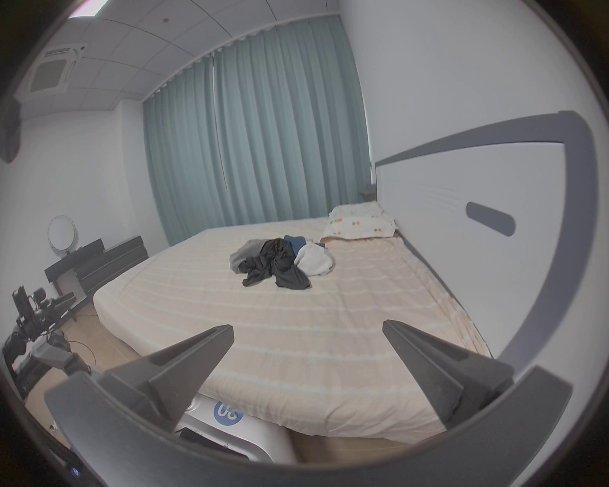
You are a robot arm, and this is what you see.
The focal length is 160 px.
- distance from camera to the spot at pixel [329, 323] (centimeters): 40.9
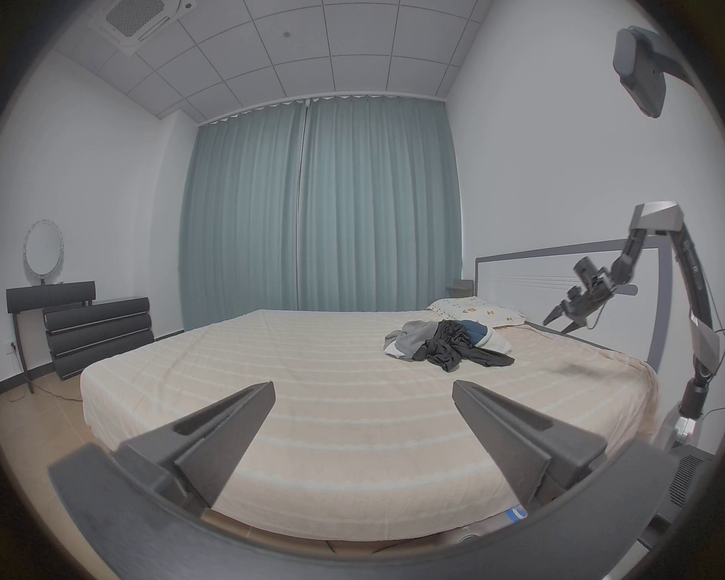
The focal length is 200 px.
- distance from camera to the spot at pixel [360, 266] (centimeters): 189.8
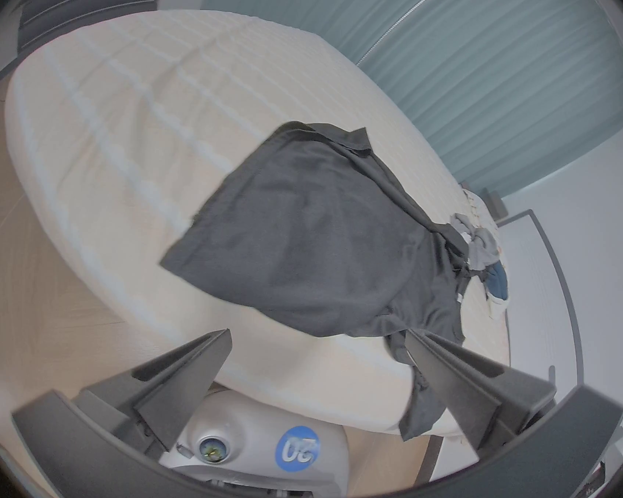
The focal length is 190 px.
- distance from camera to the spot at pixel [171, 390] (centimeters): 4.7
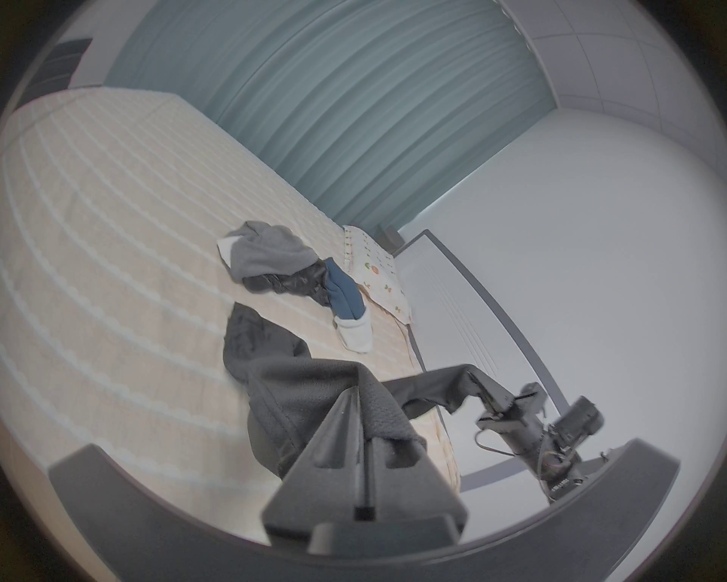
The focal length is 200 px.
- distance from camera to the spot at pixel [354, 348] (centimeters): 55.9
